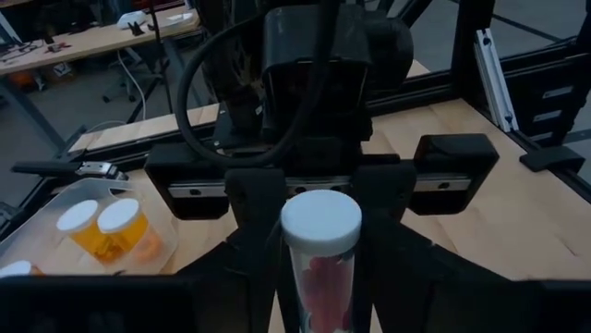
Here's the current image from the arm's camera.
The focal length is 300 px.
Q: Any idea how wide the round white cap at pixel (320, 214) is?
A: 0.024 metres
Q: Quick one: the small bottle at pixel (124, 225) or the round white cap at pixel (320, 214), which is farther out from the camera?
(a) the small bottle
(b) the round white cap
A: (a) the small bottle
Q: Guess the length of the small bottle at pixel (124, 225).
(a) 0.076 metres
(b) 0.046 metres
A: (a) 0.076 metres
